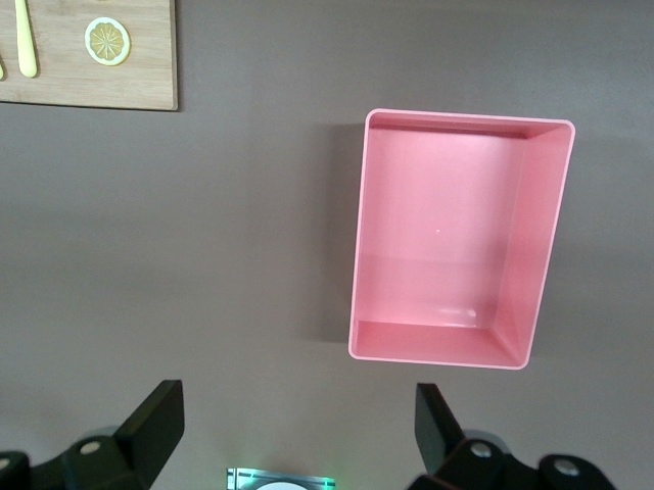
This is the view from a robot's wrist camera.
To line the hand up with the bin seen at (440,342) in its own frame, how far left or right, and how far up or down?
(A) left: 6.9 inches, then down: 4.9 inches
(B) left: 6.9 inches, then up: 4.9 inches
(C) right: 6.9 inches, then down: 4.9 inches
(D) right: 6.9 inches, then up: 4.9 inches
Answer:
(C)
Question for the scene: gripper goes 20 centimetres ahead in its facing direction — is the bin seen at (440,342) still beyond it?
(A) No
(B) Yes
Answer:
(B)
